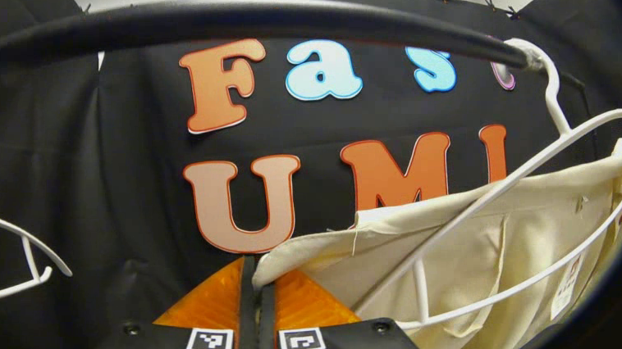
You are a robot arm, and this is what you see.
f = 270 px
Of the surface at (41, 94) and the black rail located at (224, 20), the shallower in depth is the black rail located at (224, 20).
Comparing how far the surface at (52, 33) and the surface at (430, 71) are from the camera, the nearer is the surface at (52, 33).
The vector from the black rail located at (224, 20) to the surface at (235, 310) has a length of 5 in.
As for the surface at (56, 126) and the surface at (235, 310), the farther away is the surface at (56, 126).
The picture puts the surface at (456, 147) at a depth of 27 in.
